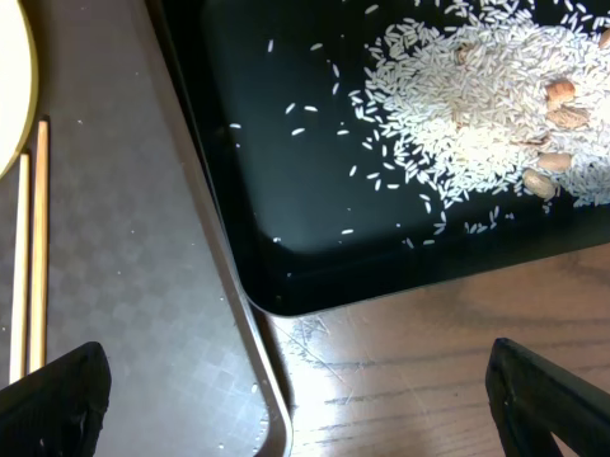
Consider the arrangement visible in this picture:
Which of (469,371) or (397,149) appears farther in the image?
(469,371)

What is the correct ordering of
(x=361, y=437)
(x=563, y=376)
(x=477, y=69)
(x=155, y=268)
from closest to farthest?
(x=563, y=376) < (x=477, y=69) < (x=155, y=268) < (x=361, y=437)

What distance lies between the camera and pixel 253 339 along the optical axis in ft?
0.828

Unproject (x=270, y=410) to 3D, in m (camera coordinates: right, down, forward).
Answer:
(-0.022, 0.116, 0.261)

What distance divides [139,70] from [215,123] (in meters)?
0.053

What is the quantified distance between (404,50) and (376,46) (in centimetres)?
1.5

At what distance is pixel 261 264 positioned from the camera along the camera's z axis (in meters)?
0.240

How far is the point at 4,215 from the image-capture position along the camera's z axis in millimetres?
240

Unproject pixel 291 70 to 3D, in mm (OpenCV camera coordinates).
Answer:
(-8, -88, 227)

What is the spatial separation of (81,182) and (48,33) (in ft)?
0.276

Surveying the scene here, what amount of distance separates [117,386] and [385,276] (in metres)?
0.183

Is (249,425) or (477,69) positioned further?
(249,425)

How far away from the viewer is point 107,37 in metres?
0.224

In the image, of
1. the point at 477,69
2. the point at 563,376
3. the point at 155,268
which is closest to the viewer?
the point at 563,376

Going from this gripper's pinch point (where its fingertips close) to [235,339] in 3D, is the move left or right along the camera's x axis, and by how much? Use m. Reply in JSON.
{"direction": "left", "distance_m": 0.039}

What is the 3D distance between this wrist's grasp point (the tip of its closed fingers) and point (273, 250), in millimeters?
151

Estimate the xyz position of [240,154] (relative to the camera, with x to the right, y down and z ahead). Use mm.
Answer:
(-37, -43, 235)

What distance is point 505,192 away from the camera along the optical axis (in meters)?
0.238

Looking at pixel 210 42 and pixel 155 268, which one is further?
pixel 155 268

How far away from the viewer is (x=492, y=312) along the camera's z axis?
0.253m

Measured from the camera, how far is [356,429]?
0.873 ft

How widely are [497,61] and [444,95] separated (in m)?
0.032

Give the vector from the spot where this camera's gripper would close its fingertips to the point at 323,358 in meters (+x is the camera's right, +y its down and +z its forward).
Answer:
(0.015, 0.047, 0.163)

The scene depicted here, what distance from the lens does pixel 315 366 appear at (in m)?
0.259

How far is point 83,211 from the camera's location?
24.0cm

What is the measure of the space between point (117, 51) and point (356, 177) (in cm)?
15.2

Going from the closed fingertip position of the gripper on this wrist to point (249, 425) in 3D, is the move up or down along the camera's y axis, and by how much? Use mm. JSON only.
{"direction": "down", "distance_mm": 92}
